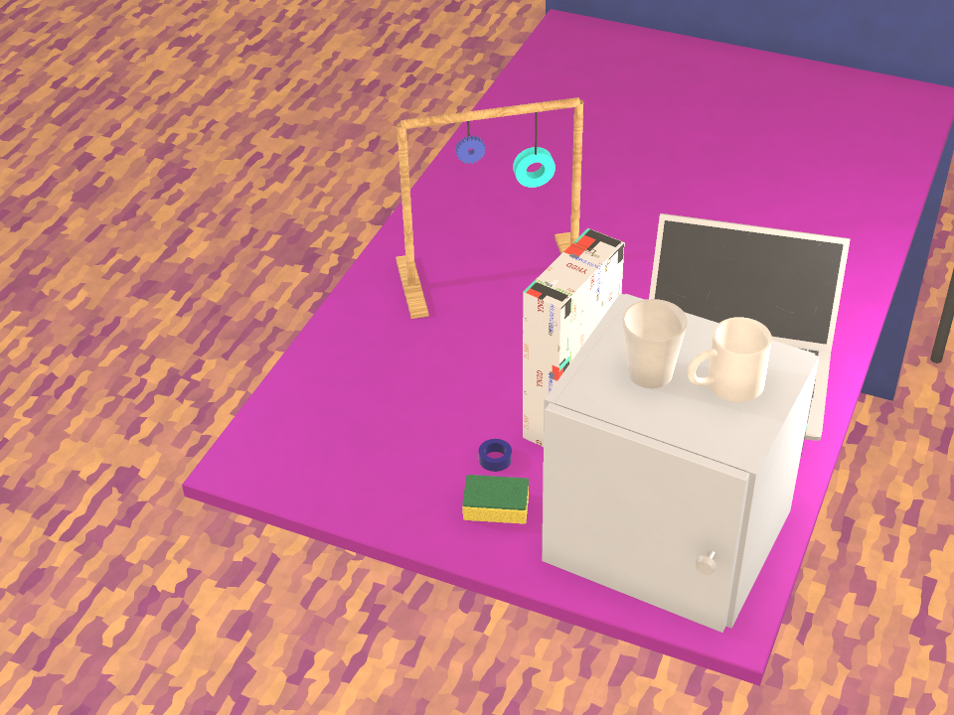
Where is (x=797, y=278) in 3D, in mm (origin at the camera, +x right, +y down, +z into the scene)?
(513, -126, 2345)

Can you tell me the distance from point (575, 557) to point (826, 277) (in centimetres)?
65.9

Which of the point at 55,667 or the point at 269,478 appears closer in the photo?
the point at 269,478

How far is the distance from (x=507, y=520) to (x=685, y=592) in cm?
29.6

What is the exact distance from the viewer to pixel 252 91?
460.8 centimetres

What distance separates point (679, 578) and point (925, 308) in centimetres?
208.5

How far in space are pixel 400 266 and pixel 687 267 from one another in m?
0.502

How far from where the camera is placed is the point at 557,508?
1977mm

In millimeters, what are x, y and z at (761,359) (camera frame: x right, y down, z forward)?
(355, 3, 1826)

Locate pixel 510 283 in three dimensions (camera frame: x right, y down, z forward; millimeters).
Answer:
(57, -128, 2525)

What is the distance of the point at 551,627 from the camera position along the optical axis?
3.060 metres

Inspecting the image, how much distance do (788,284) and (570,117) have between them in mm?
726

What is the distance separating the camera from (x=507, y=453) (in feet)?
7.223

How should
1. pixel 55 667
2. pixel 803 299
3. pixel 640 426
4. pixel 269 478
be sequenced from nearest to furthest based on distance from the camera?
pixel 640 426 < pixel 269 478 < pixel 803 299 < pixel 55 667

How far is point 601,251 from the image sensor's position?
211.5cm

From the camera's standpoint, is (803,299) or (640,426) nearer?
(640,426)

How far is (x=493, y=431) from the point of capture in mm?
2263

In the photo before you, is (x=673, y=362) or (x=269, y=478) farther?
(x=269, y=478)

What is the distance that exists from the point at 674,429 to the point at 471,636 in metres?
1.335

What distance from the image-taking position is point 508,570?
2060 mm

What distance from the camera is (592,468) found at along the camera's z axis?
189.0cm

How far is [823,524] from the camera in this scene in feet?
10.667

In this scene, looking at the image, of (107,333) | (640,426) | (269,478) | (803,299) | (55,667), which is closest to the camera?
(640,426)
